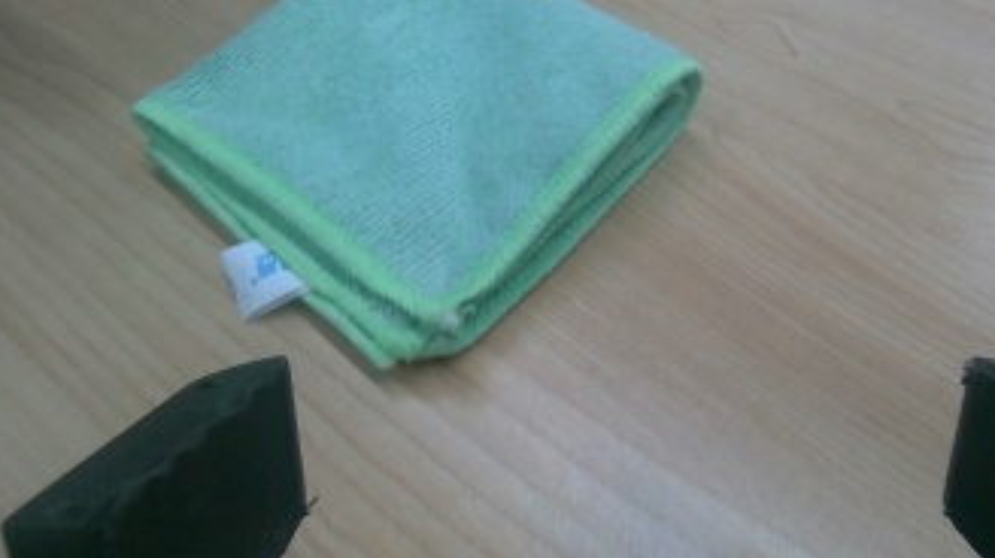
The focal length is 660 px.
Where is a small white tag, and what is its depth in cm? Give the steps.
Position in the image: (268, 286)
Endpoints: (235, 286), (282, 263)
Span in the image = √((282 - 235)² + (286 - 263)²) = 52 px
Real span ≈ 1.4 cm
Depth = focal length × real span / span in the image = 660 × 1.4 / 52 = 17.8 cm
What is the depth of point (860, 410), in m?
0.158
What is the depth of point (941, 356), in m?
0.165
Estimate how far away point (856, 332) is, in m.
0.169
